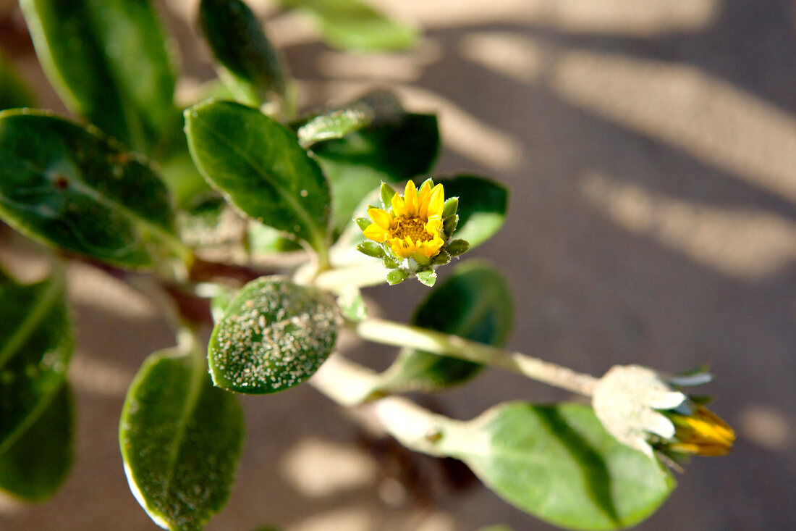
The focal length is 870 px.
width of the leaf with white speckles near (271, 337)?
Something like 0.016 m.

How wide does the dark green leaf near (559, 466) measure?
The dark green leaf near (559, 466): about 0.020 m.

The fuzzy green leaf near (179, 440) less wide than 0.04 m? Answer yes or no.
Yes.

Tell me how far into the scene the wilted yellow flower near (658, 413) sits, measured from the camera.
Roughly 0.126 m.

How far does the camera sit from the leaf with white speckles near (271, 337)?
I'd say 0.124 m.

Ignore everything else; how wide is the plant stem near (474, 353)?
Looks like 0.003 m.

